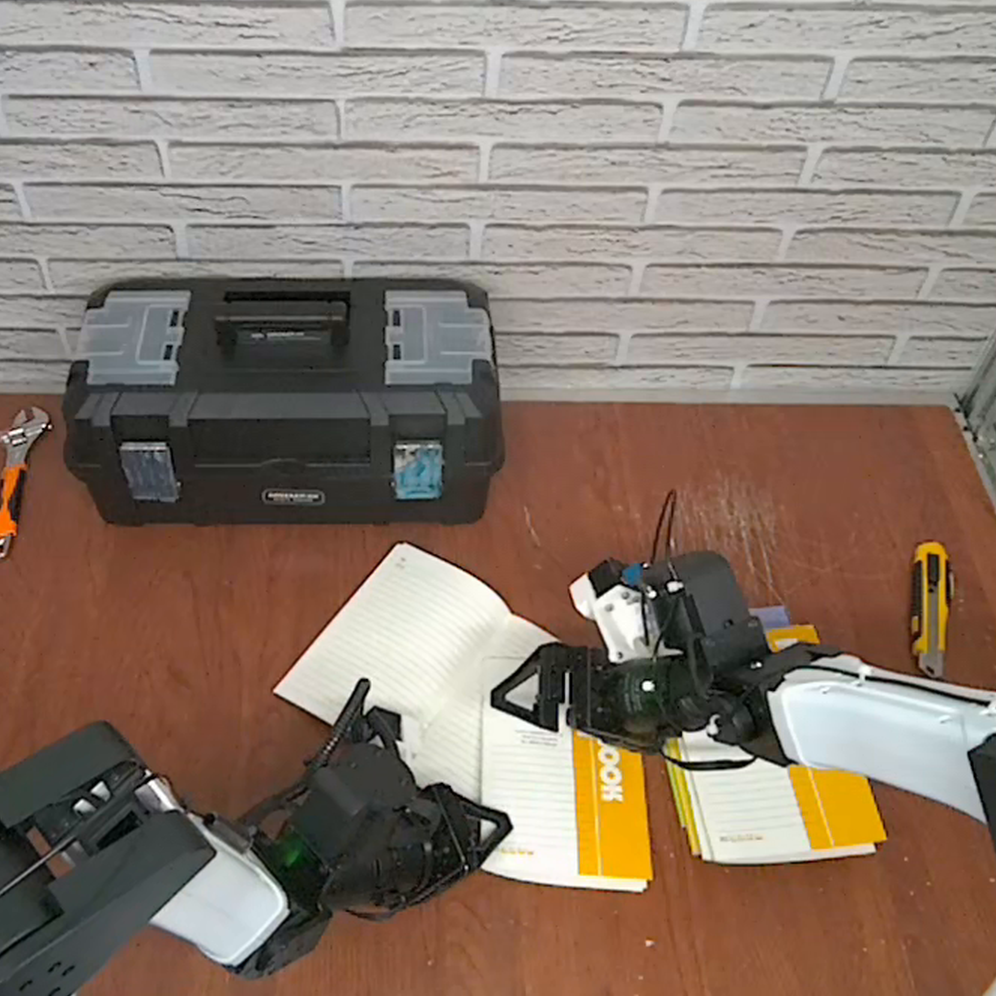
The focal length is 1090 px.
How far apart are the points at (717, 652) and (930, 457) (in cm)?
57.2
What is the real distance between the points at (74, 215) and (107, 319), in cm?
12.9
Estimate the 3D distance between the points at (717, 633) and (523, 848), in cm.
25.6
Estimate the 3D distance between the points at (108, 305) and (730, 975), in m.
0.808
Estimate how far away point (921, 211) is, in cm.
109.3
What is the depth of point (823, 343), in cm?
122.2
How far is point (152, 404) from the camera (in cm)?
98.1
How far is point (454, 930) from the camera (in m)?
0.865
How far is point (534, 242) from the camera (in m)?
1.121
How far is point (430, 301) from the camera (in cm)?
107.0
